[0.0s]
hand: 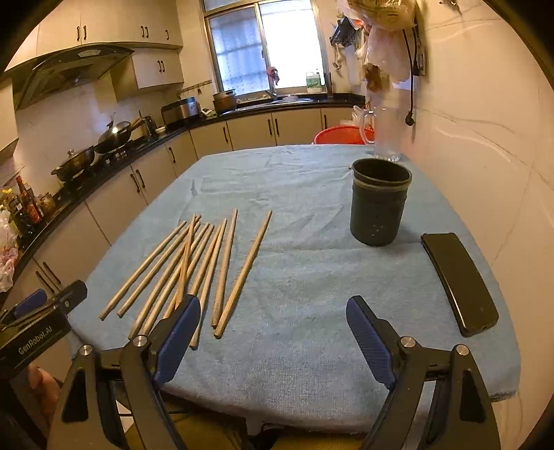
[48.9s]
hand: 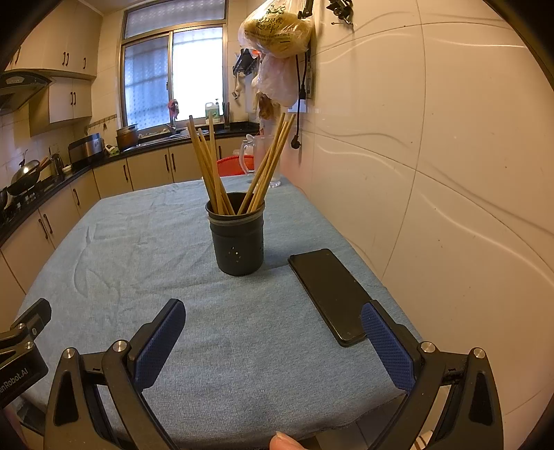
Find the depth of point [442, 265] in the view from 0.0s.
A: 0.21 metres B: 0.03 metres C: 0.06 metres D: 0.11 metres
A
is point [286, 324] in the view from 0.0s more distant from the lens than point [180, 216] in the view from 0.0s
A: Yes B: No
B
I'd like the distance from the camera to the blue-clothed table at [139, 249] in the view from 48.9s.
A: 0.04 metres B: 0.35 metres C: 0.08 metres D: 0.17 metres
B
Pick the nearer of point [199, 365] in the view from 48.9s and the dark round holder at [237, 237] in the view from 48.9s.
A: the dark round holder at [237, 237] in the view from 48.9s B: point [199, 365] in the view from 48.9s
B
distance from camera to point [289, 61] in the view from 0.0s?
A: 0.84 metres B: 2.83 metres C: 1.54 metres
C
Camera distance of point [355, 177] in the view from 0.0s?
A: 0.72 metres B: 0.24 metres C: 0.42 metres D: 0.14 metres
B
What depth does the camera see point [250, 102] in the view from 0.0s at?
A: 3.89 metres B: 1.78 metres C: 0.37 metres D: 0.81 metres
B
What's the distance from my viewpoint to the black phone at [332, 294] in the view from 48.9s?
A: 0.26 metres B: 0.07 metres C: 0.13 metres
A
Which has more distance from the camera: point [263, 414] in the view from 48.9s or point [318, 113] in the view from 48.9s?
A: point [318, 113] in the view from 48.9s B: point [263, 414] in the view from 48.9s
A
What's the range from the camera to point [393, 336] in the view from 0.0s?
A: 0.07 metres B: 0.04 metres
A
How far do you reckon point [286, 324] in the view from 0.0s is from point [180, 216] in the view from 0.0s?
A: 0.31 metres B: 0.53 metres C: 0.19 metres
A
